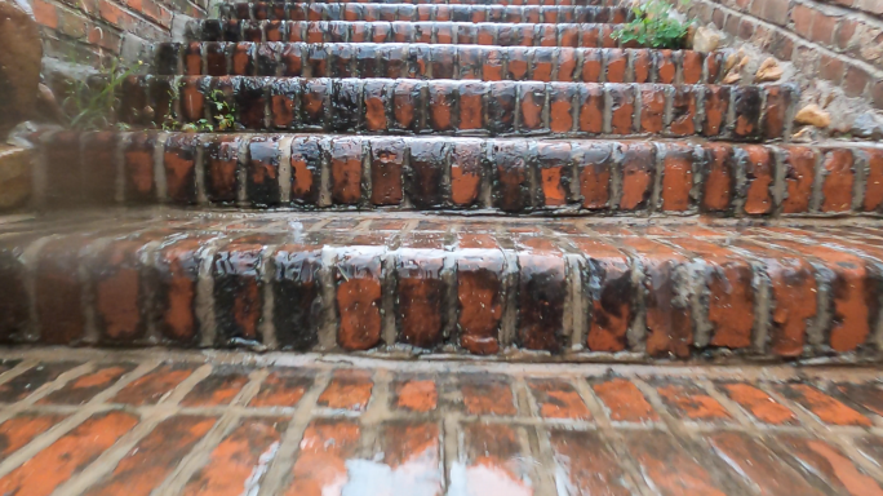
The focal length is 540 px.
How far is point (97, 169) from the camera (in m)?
0.775
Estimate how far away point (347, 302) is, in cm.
60.2
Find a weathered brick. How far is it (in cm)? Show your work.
Pixel: (664, 299)
Edge pixels: (652, 242), (675, 355)
Size in pixels = √((675 − 652)² + (355 − 242)²) = 115 px
Physical size ≈ 13.0 cm
Distance from the camera = focal length × physical size / size in pixels = 540 × 13.0 / 115 = 61.0 cm
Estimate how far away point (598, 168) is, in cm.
78.1
